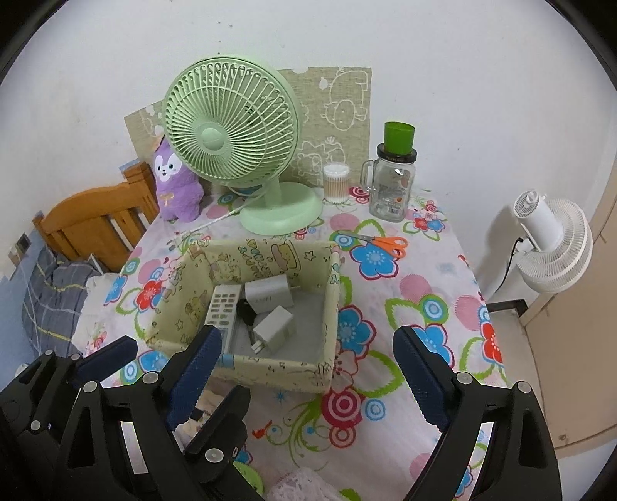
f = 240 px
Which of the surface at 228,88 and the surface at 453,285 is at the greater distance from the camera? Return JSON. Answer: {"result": "surface at 453,285"}
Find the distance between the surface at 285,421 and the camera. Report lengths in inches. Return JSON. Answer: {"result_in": 8.9}
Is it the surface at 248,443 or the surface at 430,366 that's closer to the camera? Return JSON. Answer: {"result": "surface at 430,366"}
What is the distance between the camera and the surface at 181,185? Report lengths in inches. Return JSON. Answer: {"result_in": 17.7}
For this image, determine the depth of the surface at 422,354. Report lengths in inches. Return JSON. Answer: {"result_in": 3.3}
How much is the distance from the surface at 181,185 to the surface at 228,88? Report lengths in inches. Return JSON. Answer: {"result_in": 12.0}
